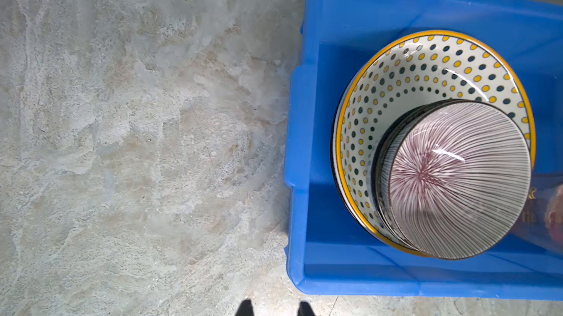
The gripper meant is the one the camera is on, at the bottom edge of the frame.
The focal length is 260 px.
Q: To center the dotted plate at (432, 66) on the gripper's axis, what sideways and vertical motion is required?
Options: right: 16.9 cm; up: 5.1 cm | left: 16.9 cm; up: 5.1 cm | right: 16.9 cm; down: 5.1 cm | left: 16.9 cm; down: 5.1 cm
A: right: 16.9 cm; up: 5.1 cm
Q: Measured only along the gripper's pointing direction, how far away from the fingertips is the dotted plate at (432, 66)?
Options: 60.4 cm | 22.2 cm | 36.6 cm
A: 22.2 cm
